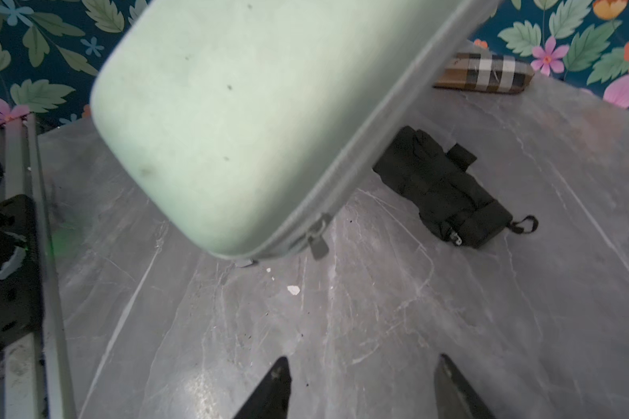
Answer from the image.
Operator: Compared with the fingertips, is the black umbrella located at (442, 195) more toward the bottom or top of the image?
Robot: Top.
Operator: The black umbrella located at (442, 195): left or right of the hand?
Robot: Right.
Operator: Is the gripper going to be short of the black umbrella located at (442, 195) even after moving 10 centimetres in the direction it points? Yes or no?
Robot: Yes.
